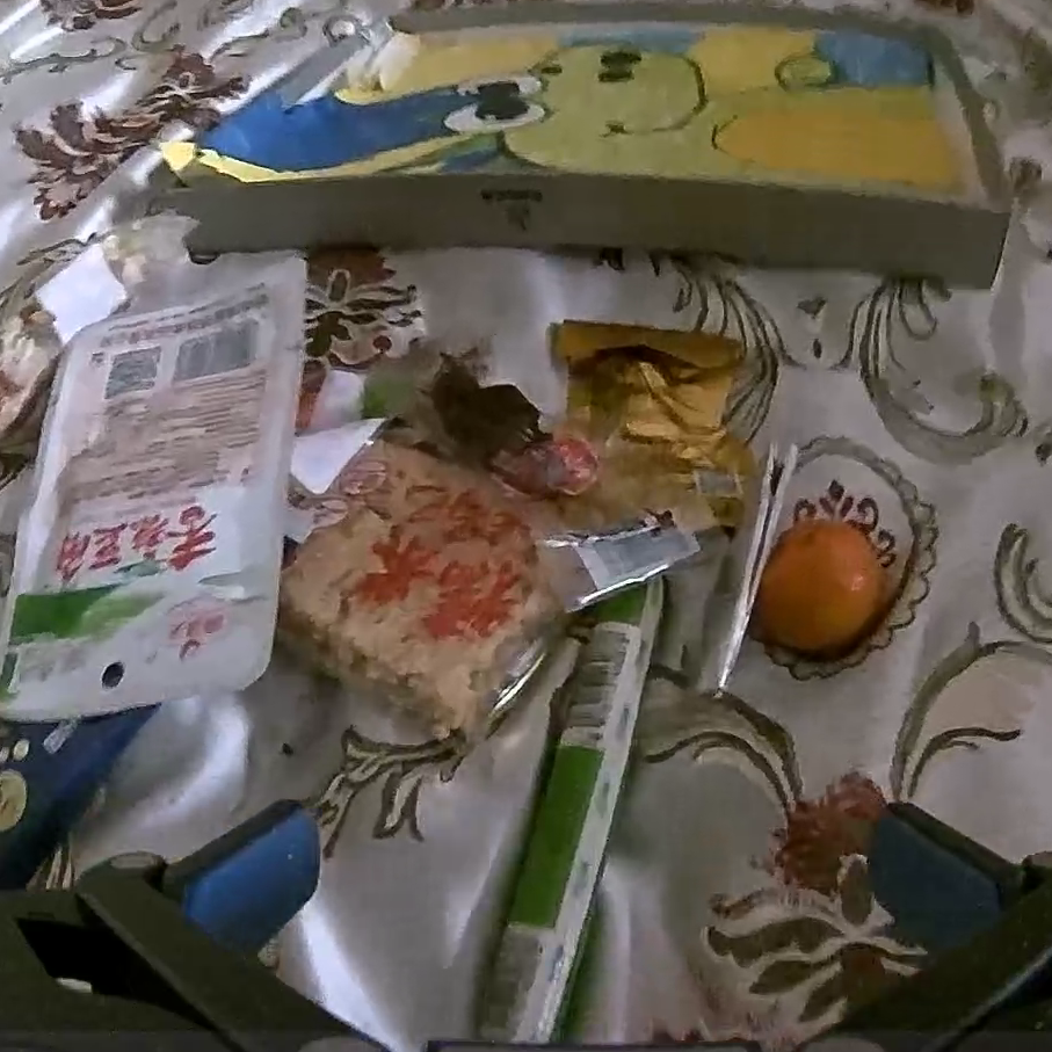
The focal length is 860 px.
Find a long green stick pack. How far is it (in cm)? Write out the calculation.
Position in the image: (583, 796)
Edge pixels: (536, 799), (612, 819)
Span in pixels = sqrt((612 - 536)^2 + (819 - 799)^2) = 79 px
True span: about 1.9 cm
Depth = focal length * true span / span in pixels = 860 * 1.9 / 79 = 20.7 cm
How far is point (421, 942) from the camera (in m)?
0.184
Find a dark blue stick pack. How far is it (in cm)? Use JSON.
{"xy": [62, 784], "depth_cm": 19.0}
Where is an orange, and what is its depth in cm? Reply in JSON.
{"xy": [821, 587], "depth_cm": 21.1}
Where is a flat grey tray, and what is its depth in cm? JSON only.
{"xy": [583, 227], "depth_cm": 30.6}
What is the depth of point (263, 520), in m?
0.224
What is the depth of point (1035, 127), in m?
0.355
